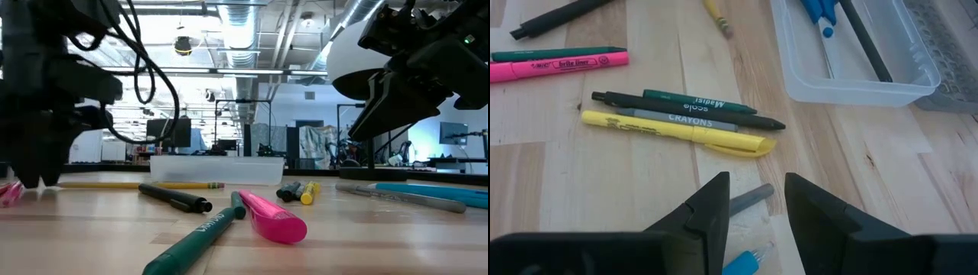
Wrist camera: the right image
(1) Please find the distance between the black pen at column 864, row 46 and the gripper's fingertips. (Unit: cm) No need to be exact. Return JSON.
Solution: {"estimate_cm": 22}
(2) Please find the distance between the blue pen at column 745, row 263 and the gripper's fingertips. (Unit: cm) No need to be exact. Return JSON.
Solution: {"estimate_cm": 7}
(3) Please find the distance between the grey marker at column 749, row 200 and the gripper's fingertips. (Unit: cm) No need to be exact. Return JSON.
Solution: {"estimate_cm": 7}
